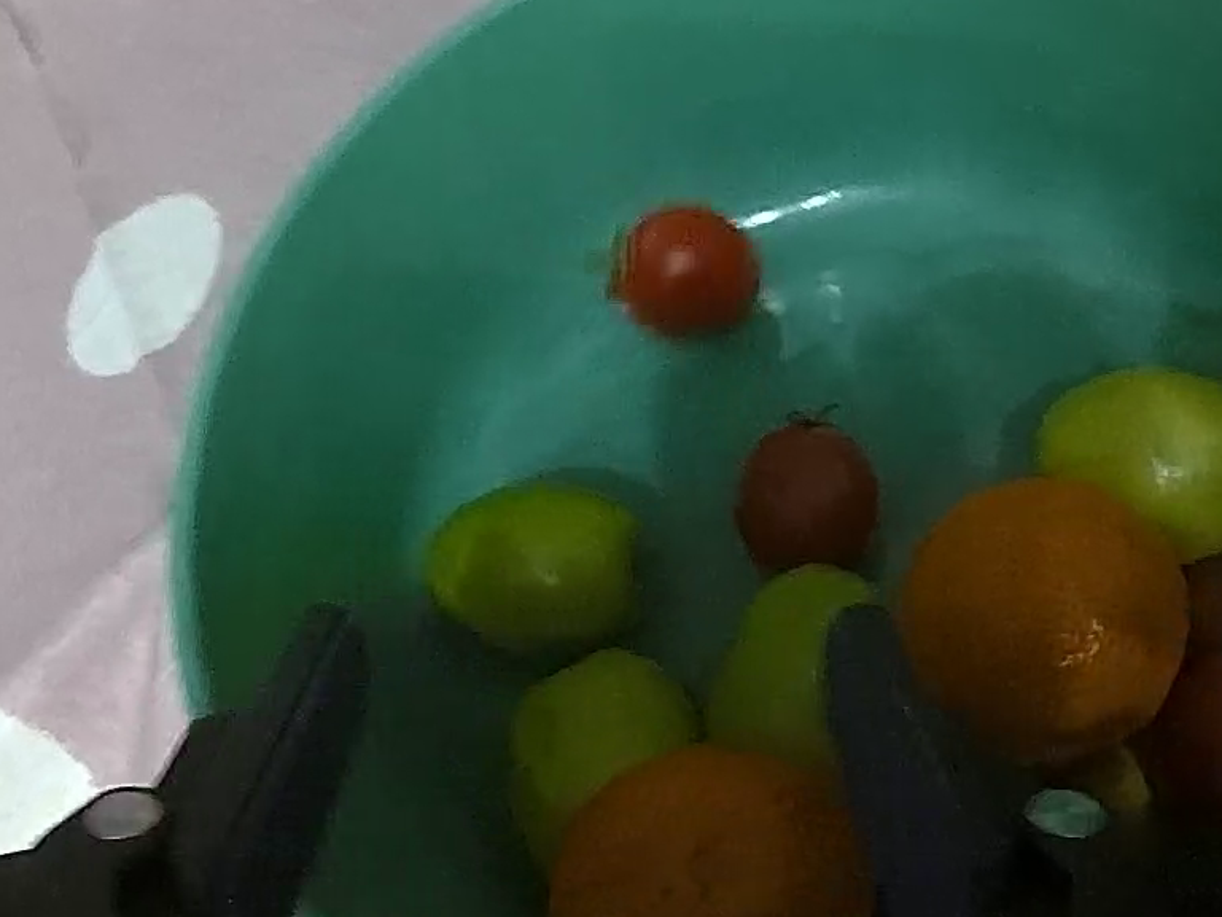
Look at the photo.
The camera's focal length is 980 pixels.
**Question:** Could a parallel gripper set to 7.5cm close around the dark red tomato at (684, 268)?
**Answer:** yes

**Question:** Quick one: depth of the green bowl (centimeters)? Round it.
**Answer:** 19cm

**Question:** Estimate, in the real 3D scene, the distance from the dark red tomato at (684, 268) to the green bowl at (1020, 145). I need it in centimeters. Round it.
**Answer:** 8cm

